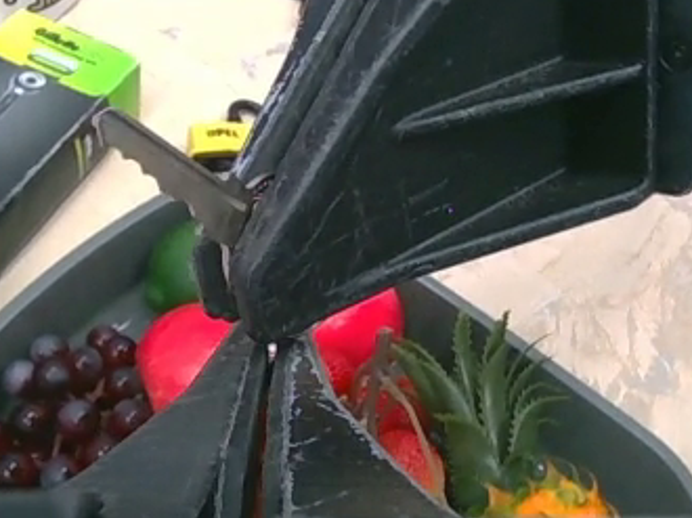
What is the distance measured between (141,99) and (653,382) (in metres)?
0.405

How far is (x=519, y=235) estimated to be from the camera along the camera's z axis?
13.9 centimetres

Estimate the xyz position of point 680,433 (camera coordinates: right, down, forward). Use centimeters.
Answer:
(20.7, 10.7, 52.0)

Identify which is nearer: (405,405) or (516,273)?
(405,405)

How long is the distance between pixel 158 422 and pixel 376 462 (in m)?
0.027

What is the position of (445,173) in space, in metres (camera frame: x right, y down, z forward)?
(0.016, -0.014, 0.132)

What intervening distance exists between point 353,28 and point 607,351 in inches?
18.09

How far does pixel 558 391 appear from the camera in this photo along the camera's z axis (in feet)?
1.479

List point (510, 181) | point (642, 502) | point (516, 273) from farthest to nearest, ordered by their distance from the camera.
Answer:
point (516, 273) > point (642, 502) > point (510, 181)

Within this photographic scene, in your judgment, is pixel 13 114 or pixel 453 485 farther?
pixel 13 114

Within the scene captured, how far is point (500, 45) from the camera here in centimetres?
13.1

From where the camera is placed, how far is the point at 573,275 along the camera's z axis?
57.9cm

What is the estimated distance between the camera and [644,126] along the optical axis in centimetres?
14.0

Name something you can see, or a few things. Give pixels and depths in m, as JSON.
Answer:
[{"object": "green-and-black box", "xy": [1, 131], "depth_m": 0.484}]

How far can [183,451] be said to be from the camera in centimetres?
8.8

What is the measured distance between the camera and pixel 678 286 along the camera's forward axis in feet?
1.952

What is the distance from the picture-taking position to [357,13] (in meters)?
0.130

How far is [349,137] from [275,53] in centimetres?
56.3
